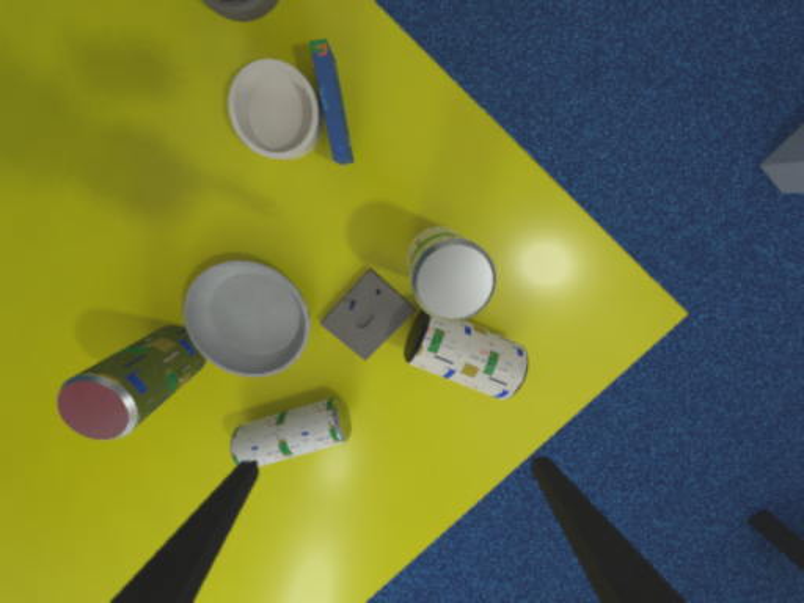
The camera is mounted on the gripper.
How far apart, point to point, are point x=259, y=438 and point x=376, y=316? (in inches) 7.6
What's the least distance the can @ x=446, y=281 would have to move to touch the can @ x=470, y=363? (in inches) 0.7
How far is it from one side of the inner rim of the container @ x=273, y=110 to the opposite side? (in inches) 2.7
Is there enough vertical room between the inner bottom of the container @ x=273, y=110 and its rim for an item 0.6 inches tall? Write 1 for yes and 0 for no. 1
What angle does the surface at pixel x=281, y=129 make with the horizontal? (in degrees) 0
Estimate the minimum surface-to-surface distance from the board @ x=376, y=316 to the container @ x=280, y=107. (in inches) 5.1
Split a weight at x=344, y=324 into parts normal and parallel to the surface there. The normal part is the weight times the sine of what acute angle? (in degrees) 90
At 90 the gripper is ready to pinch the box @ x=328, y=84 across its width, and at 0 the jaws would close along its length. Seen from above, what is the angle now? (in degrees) 81
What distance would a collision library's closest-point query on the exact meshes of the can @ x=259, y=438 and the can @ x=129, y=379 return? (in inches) 3.1
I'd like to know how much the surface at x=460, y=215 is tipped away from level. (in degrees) 0
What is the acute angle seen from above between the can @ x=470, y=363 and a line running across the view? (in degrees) 24
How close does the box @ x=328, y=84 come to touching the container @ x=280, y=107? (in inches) 0.2
